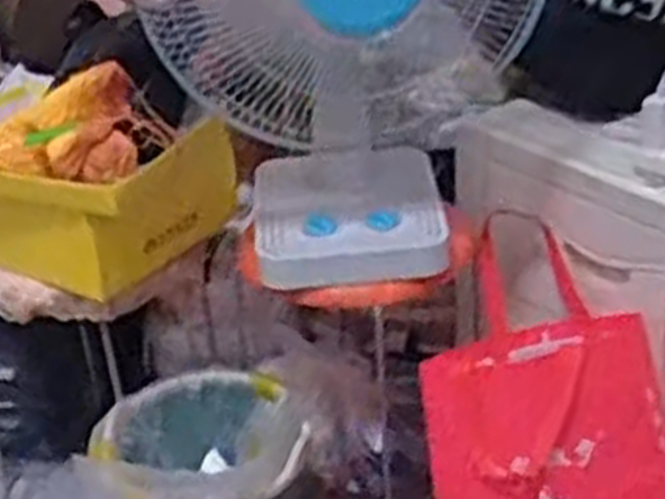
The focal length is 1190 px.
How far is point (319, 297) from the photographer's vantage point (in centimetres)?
134.3

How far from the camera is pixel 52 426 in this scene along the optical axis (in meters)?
1.766

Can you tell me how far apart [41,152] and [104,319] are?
0.215 meters

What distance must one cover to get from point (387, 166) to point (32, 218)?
442 mm

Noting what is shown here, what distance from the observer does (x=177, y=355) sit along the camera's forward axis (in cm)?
176.2

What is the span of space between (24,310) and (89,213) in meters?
0.192

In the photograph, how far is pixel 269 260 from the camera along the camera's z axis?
132.4 centimetres

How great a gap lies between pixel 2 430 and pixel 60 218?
50.5 centimetres

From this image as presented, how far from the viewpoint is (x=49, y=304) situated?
1356mm

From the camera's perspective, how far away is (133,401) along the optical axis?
1.433 meters

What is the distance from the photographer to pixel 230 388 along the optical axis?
57.73 inches

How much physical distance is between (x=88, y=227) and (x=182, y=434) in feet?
1.059

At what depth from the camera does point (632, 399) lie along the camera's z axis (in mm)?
1357

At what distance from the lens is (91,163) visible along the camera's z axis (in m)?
1.269

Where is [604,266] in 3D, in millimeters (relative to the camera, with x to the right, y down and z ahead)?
(335, 22, 1476)

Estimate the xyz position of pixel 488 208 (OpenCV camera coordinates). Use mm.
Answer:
(195, -50, 1500)

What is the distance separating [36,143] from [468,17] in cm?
60.8

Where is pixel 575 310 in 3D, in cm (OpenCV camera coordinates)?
(31.5, 8.0, 155.1)
